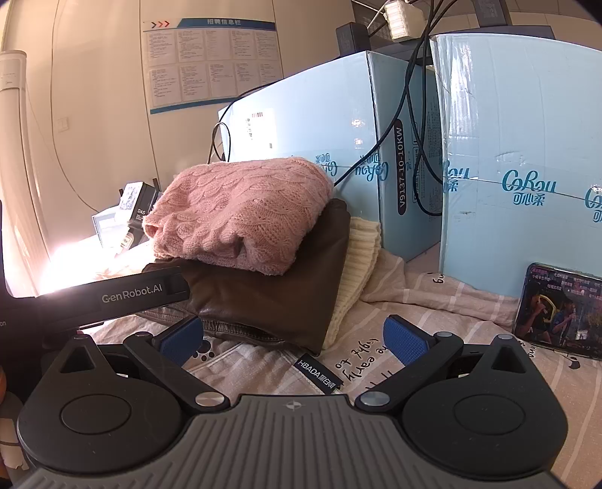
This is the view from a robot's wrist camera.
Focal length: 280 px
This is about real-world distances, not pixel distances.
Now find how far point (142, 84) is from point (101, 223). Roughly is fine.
Around 147 cm.

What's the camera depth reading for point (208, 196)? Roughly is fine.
Around 30 cm.

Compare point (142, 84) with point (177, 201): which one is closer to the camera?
Point (177, 201).

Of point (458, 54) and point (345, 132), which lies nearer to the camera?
Point (458, 54).

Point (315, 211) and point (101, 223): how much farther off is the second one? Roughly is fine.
Around 32 cm.

